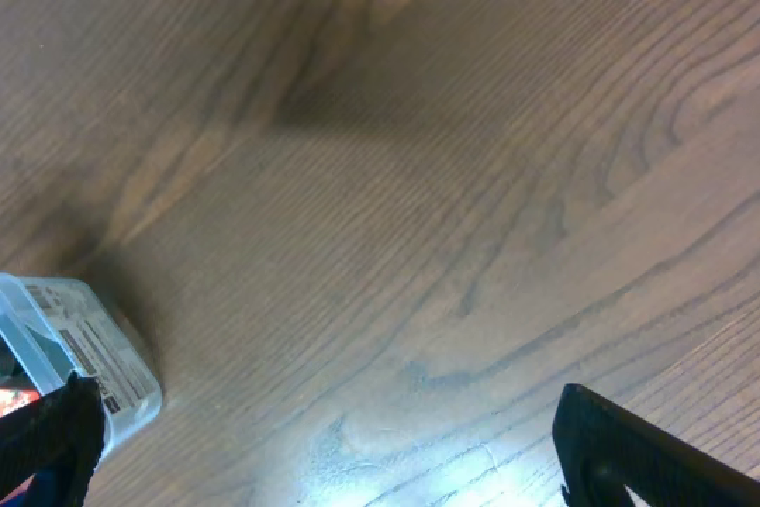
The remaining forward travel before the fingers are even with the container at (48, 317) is thirteen centimetres.
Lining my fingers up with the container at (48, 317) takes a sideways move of fifteen centimetres left.
